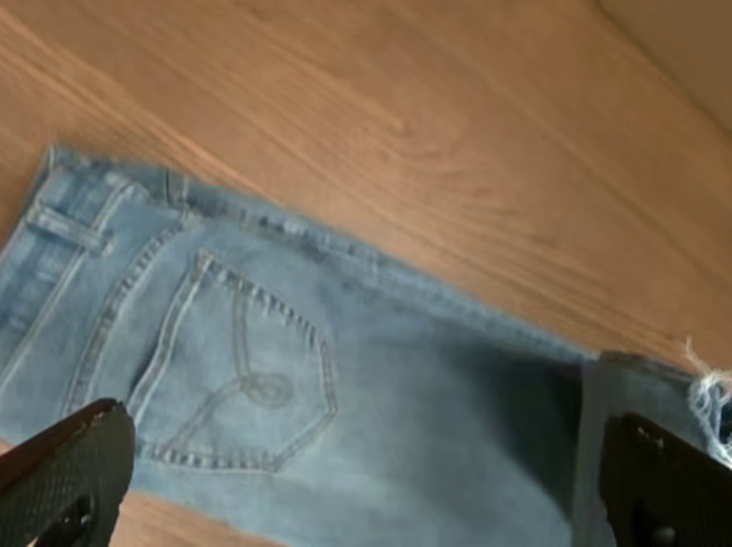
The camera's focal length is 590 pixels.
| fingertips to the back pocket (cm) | 35.0 |
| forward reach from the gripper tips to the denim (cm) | 28.3 |
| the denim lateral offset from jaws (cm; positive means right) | -0.6 |
